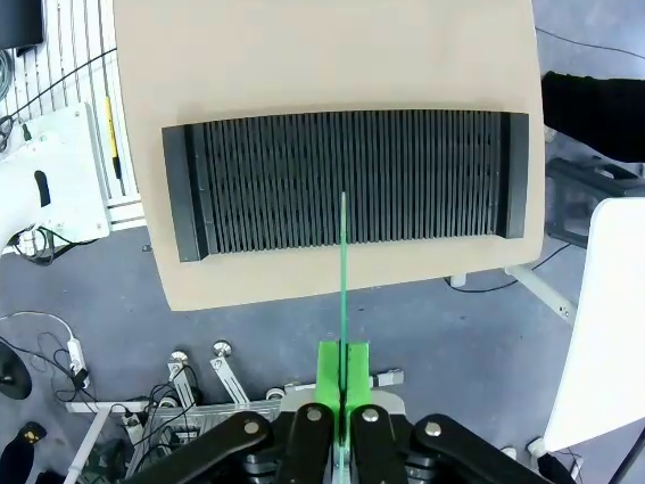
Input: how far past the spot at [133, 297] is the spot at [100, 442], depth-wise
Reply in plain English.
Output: The spot at [100, 442] is farther from the camera than the spot at [133, 297] by 0.24 meters.
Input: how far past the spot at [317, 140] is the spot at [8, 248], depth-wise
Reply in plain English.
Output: The spot at [8, 248] is farther from the camera than the spot at [317, 140] by 0.10 meters.
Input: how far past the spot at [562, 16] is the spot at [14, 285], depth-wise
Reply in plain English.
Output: The spot at [14, 285] is farther from the camera than the spot at [562, 16] by 0.23 meters.
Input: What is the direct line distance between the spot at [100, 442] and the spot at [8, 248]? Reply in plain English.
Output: From the spot at [100, 442] to the spot at [8, 248] it is 1.70 meters.
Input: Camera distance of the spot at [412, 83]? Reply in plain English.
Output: The spot at [412, 83] lies at roughly 0.52 meters from the camera.
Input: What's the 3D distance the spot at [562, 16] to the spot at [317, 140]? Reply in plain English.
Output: Measured in 3D, the distance from the spot at [562, 16] to the spot at [317, 140] is 1.48 meters.
